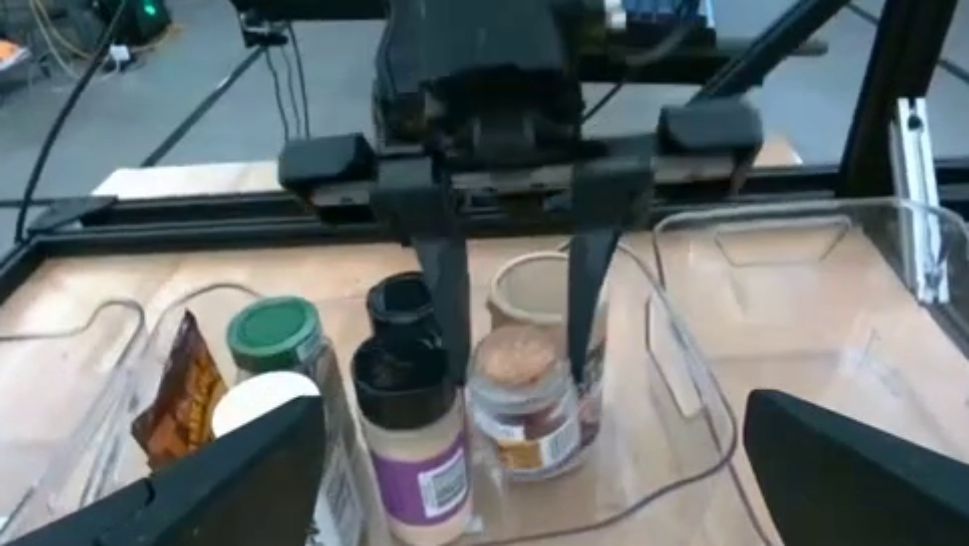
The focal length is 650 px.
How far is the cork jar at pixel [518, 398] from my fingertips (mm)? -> 123 mm.
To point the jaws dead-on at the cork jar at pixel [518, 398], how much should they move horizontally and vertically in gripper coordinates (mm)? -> 7 mm right / 57 mm down.
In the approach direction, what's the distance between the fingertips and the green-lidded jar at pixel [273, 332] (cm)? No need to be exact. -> 19 cm.
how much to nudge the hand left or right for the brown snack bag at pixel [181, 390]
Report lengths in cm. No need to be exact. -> 13 cm left.
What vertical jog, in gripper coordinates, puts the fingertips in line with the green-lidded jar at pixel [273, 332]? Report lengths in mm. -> 64 mm down.
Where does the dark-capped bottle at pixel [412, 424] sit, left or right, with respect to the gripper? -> Left.
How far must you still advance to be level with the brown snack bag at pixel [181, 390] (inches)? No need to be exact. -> 6 in.
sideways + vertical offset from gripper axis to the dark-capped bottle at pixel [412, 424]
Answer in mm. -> 35 mm left / 89 mm down.
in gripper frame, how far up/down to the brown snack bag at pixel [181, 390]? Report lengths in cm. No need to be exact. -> 7 cm down.
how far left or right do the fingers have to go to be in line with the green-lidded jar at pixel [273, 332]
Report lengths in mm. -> 104 mm left.
